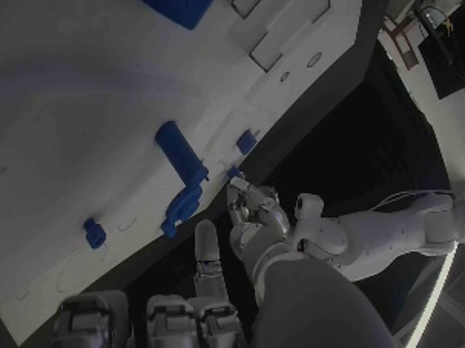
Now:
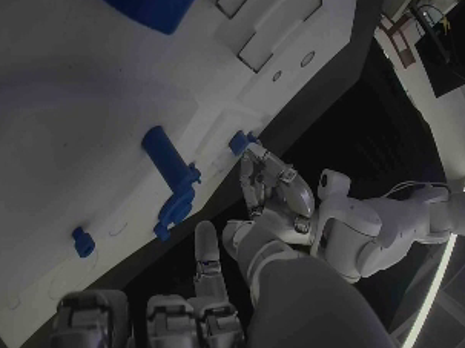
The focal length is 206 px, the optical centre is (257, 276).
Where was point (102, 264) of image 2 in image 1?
[110, 259]
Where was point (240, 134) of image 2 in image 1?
[247, 133]
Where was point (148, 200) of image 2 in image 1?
[157, 195]
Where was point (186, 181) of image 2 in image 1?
[197, 176]
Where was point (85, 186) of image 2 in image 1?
[99, 176]
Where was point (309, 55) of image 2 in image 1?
[315, 57]
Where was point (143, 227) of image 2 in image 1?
[151, 223]
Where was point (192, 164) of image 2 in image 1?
[201, 161]
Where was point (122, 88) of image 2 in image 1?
[138, 81]
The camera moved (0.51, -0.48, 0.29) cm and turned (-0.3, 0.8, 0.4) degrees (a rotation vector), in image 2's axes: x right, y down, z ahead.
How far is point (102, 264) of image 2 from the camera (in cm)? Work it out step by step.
In image 1: (110, 259)
Lens distortion: too large to triangulate
Depth by eye ≈ 20.8 cm
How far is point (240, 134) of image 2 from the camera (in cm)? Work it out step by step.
In image 1: (247, 133)
Lens distortion: too large to triangulate
Depth by eye ≈ 23.9 cm
